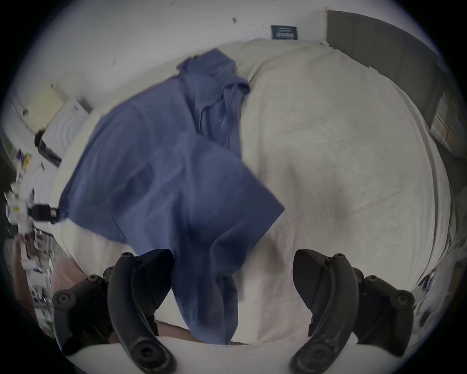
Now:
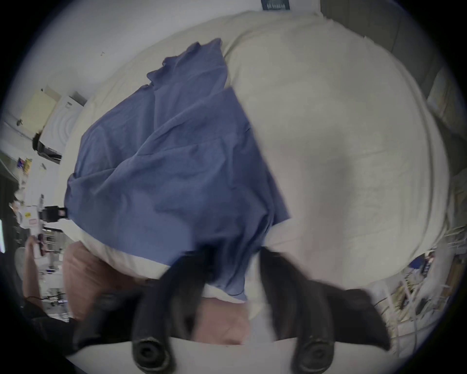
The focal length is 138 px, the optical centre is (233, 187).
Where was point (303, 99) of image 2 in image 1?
[331, 145]
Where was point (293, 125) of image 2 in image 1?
[324, 177]
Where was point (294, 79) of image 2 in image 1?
[320, 120]
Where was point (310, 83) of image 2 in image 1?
[335, 125]
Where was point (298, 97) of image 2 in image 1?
[325, 143]
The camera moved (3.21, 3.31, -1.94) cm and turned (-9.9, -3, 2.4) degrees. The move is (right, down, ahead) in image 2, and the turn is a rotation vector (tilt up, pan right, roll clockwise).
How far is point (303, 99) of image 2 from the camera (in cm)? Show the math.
In image 1: (331, 145)
Lens distortion: too large to triangulate
Estimated depth ~ 13.4 cm
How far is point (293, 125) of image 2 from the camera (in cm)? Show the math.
In image 1: (324, 177)
Lens distortion: too large to triangulate
Estimated depth ~ 13.2 cm
